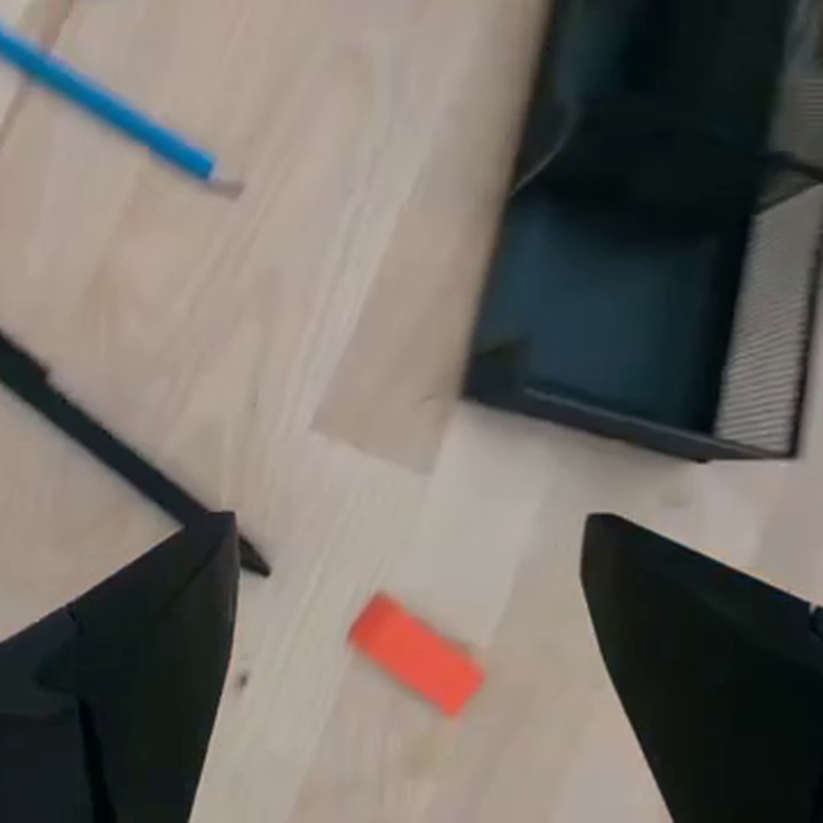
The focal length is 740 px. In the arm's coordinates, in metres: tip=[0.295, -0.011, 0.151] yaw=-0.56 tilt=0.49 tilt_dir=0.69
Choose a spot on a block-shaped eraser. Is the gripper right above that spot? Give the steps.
Block-shaped eraser: pixel (417, 654)
Spot straight below the gripper: (289, 511)
Error right in the image ≈ 0.047 m
Error up in the image ≈ -0.052 m
Image right, in the arm's axes = (cos(yaw), sin(yaw)) = (cos(-0.56), sin(-0.56)) = (0.847, -0.531)
Image up, in the arm's axes = (-sin(yaw), cos(yaw)) = (0.531, 0.847)
Move = error right · image right + error up · image up = 0.047 · (0.847, -0.531) + (-0.052) · (0.531, 0.847) = (0.012, -0.069) m
New position = tip + move = (0.295, -0.011) + (0.012, -0.069) = (0.307, -0.080) m
Length of the move = √(0.012² + (-0.069)²) = 0.070 m
Lined up (within 0.02 m)? 0.070 ≥ 0.02, so no
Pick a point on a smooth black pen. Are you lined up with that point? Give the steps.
Smooth black pen: pixel (92, 440)
Spot straight below the gripper: (289, 511)
Error right in the image ≈ -0.068 m
Error up in the image ≈ 0.024 m
Image right, in the arm's axes = (cos(yaw), sin(yaw)) = (cos(-0.56), sin(-0.56)) = (0.847, -0.531)
Image up, in the arm's axes = (-sin(yaw), cos(yaw)) = (0.531, 0.847)
Move = error right · image right + error up · image up = -0.068 · (0.847, -0.531) + 0.024 · (0.531, 0.847) = (-0.045, 0.056) m
New position = tip + move = (0.295, -0.011) + (-0.045, 0.056) = (0.250, 0.045) m
Length of the move = √((-0.045)² + 0.056²) = 0.072 m
Lined up (within 0.02 m)? 0.072 ≥ 0.02, so no
